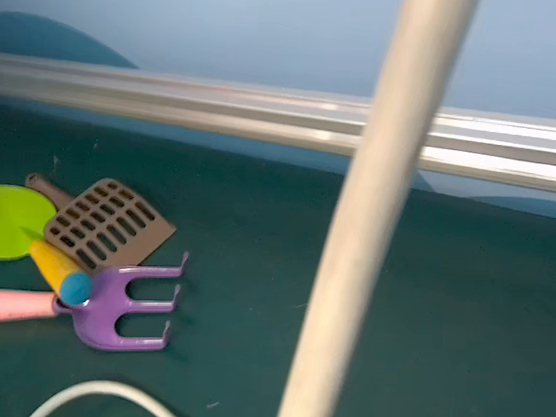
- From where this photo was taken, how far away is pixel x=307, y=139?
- 391 millimeters
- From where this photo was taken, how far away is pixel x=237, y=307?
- 368 millimeters
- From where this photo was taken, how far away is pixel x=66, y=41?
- 526 millimeters
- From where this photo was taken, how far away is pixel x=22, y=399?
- 339 millimeters
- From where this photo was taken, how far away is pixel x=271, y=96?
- 410 millimeters
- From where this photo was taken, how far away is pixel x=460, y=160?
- 344 millimeters
